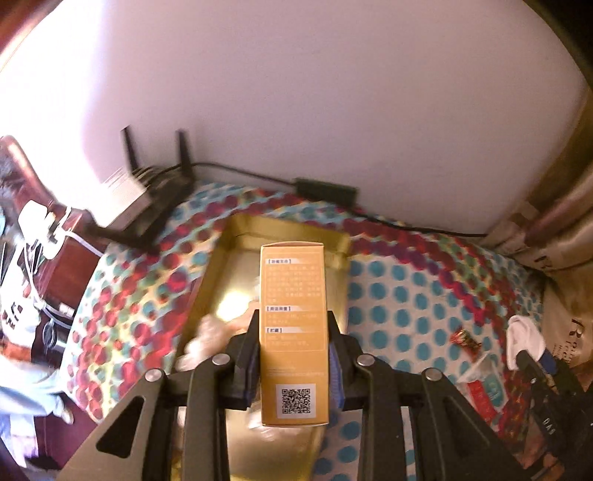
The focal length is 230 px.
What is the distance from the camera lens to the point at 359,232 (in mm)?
331

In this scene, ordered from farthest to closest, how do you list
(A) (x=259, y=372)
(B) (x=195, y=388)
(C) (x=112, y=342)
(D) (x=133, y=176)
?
1. (D) (x=133, y=176)
2. (C) (x=112, y=342)
3. (A) (x=259, y=372)
4. (B) (x=195, y=388)

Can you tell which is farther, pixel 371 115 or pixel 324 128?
pixel 324 128

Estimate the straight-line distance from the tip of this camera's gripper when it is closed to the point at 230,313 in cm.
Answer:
15.3

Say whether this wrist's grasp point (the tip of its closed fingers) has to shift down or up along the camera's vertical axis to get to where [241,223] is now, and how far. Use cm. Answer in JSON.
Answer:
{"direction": "up", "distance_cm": 7.7}

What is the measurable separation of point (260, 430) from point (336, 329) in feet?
0.515

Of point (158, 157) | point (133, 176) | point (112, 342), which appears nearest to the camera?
point (112, 342)

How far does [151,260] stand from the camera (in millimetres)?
294

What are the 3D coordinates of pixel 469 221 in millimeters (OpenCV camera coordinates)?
(311, -60, 310)

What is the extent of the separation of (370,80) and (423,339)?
1.072 ft

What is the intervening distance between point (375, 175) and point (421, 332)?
233mm

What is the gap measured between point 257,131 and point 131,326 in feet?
1.069

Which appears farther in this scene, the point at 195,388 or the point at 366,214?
the point at 366,214

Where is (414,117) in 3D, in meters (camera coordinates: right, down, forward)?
(0.150, -0.170, 0.212)

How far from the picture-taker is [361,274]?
296mm

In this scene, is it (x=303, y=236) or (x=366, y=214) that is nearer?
(x=303, y=236)

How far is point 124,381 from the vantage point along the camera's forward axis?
203 mm

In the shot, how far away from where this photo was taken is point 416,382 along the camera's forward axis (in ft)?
0.223

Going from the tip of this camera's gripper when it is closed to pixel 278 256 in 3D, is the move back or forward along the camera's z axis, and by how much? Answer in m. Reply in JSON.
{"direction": "back", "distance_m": 0.025}

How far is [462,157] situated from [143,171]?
0.503m

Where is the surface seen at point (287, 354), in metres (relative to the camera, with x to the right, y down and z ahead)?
(-0.002, 0.042, 0.091)

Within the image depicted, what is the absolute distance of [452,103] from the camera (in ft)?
0.570

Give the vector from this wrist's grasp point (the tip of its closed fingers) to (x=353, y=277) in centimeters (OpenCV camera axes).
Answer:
(8.0, -0.6, 16.3)

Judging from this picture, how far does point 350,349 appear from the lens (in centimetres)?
8.9

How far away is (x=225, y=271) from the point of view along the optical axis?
0.940 feet

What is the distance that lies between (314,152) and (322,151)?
1.1 centimetres

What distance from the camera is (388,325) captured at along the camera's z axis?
0.261 meters
